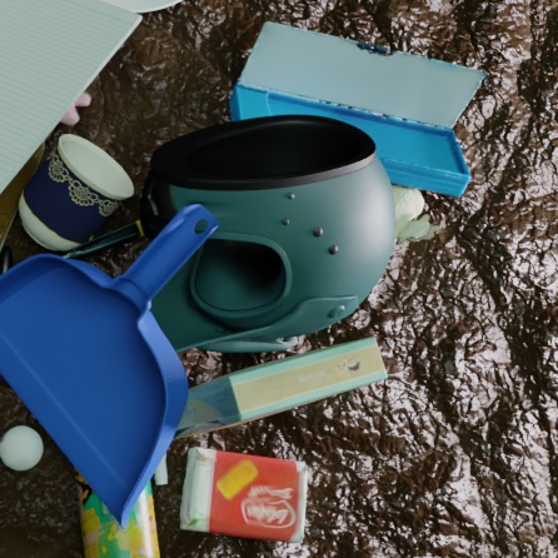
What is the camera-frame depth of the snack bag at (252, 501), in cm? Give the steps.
Opposite edges: (183, 487), (306, 503)
Real size across the view ≈ 11.7 cm
Apparent size = √((306 − 183)² + (503 − 487)²) = 124 px
Focal length ≈ 1150 px
Depth = focal length × real size / apparent size = 1150 × 11.7 / 124 = 108.5 cm
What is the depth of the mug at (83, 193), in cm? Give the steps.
Opposite edges: (105, 152), (39, 244)
Real size across the view ≈ 10.9 cm
Apparent size = √((105 − 39)² + (244 − 152)²) = 113 px
Depth = focal length × real size / apparent size = 1150 × 10.9 / 113 = 110.9 cm
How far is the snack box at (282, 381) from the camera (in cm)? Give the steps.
Opposite edges: (183, 413), (382, 358)
Real size across the view ≈ 18.3 cm
Apparent size = √((382 − 183)² + (413 − 358)²) = 206 px
Depth = focal length × real size / apparent size = 1150 × 18.3 / 206 = 102.2 cm
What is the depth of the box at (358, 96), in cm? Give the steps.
Opposite edges: (230, 105), (466, 162)
Real size across the view ≈ 24.4 cm
Apparent size = √((466 − 230)² + (162 − 105)²) = 243 px
Depth = focal length × real size / apparent size = 1150 × 24.4 / 243 = 115.5 cm
